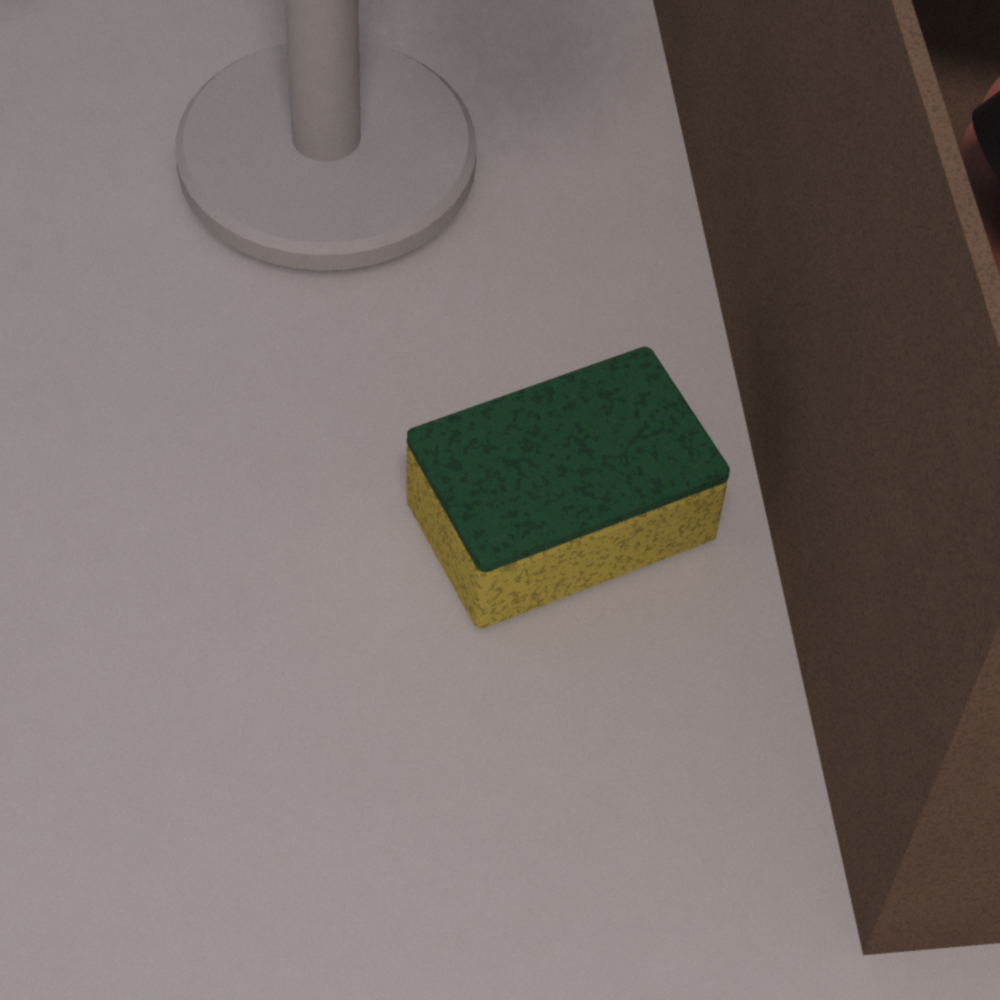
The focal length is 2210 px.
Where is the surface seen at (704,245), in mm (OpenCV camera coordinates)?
(73, -90, 783)

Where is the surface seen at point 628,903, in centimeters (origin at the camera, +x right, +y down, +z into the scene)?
(3.7, 11.6, 63.3)

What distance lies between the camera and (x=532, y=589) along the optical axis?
67.8 cm

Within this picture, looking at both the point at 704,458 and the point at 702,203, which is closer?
the point at 704,458

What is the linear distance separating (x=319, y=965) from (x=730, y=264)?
27.6 cm

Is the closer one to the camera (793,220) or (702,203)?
(793,220)

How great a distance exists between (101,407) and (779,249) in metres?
0.229

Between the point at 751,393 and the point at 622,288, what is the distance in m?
0.071

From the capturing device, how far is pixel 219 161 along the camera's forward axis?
778 millimetres

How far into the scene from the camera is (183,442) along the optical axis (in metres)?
0.723

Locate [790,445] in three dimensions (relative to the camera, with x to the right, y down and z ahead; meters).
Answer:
(0.089, -0.017, 0.674)

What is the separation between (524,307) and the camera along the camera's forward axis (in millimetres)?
763

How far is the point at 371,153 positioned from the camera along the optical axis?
784 millimetres

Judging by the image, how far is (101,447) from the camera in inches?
28.38

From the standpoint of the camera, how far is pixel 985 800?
0.555 meters

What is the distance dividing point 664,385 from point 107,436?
0.183m

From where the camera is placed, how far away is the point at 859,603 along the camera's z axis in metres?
0.604

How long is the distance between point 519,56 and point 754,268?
17.5 cm

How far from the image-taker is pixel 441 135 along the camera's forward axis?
0.790 meters

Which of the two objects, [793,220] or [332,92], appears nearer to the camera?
[793,220]

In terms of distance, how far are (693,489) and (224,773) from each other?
165 millimetres
